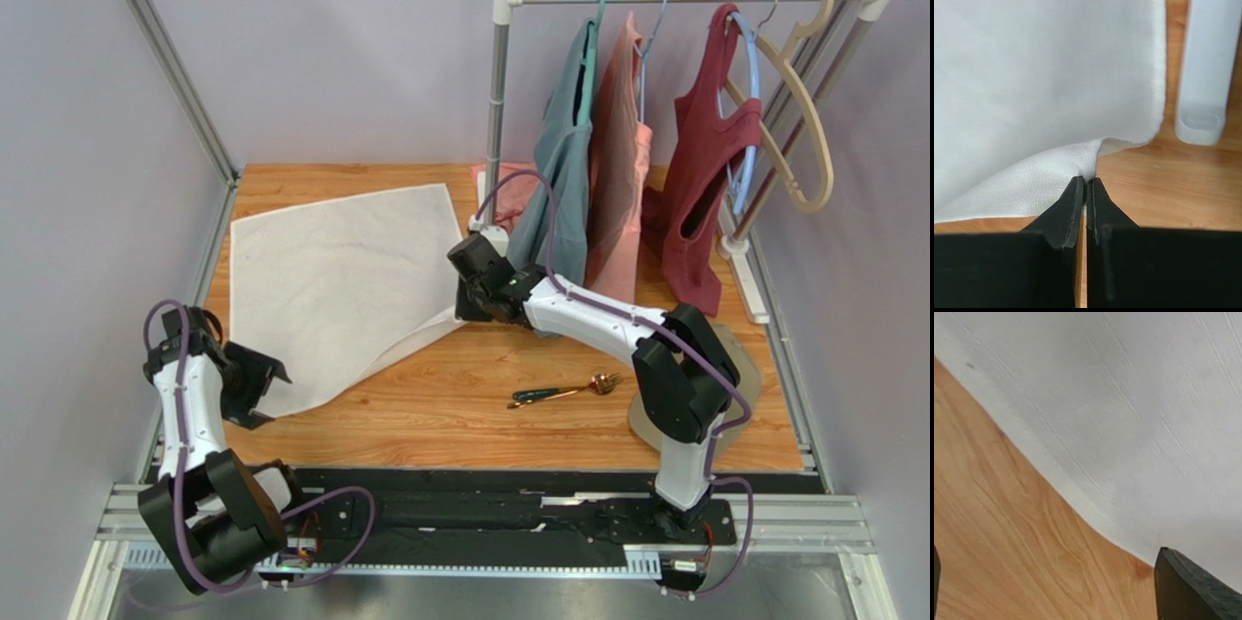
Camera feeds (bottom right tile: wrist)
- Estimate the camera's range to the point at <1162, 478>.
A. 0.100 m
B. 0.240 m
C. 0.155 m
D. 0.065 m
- B.
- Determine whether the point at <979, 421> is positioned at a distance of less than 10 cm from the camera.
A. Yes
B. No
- B.
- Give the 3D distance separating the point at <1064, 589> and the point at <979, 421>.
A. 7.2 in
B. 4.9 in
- B.
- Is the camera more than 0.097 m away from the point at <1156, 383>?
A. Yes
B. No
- A.
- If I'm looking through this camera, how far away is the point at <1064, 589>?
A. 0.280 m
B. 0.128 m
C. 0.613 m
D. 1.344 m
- A.
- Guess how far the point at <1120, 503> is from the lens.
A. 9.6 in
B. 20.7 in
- A.
